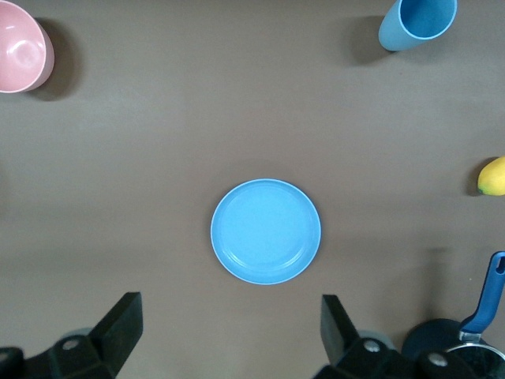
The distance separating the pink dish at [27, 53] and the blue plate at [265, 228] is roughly 51.3 centimetres.
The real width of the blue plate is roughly 19.9 centimetres.
